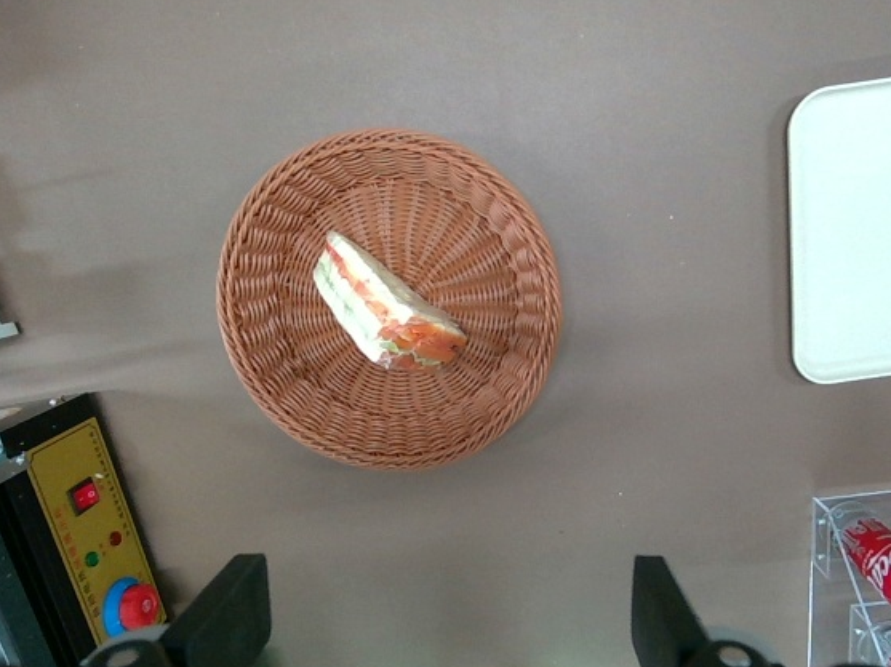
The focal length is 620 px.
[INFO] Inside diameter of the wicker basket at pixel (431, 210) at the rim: 0.272 meters
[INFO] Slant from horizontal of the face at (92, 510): 88 deg
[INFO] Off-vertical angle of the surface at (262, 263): 34 deg
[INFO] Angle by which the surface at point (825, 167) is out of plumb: 89 deg
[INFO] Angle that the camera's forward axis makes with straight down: 13 deg
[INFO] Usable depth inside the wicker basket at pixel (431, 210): 0.041 meters
